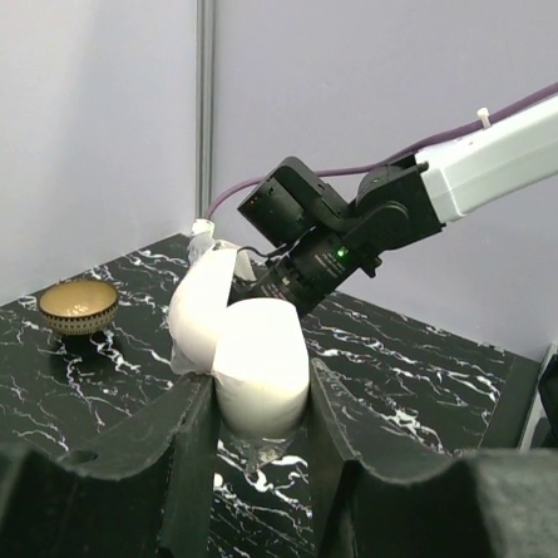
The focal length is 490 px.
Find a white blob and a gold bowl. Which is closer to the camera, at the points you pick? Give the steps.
White blob: pixel (261, 373), depth ≈ 11.7 cm
Gold bowl: pixel (78, 307), depth ≈ 71.8 cm
Compare the depths: 11.7 < 71.8
Answer: white blob
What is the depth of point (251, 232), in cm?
105.8
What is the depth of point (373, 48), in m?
0.77
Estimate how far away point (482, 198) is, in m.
0.39
